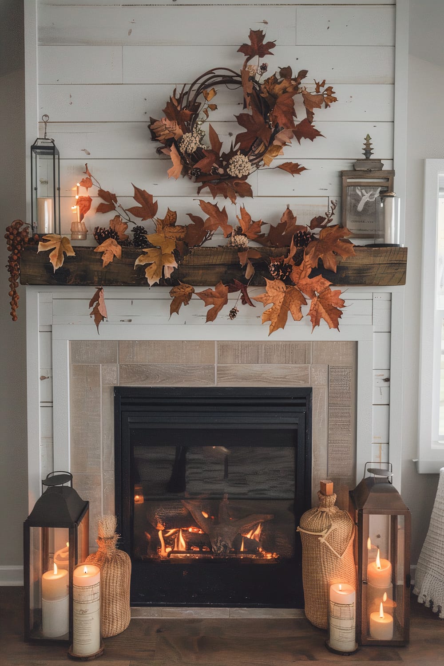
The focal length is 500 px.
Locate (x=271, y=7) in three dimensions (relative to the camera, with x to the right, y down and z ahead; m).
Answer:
(0.19, -1.24, 1.88)

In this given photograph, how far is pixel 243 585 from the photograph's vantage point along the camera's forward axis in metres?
2.01

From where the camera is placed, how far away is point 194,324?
1940mm

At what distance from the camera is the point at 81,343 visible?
1.97 meters

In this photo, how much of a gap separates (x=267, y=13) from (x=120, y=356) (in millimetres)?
1428

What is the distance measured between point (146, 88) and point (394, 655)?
227 cm

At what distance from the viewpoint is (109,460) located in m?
1.98

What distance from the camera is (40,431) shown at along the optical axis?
1.97 metres

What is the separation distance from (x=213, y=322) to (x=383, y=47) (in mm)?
1244

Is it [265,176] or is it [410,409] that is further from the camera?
[410,409]

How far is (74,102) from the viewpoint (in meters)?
1.92

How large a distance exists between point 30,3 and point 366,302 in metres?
1.72

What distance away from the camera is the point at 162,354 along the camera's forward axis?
1963mm

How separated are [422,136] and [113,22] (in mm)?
1398

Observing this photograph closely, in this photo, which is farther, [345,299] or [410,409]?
[410,409]

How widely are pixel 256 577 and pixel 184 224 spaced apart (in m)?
1.45

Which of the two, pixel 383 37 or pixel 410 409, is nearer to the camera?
pixel 383 37

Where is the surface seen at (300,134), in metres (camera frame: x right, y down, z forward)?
(0.30, -0.75, 1.86)

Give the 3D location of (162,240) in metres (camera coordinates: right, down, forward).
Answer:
(-0.22, -0.33, 1.79)

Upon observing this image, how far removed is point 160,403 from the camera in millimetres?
1968

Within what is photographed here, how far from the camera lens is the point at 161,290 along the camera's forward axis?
193cm
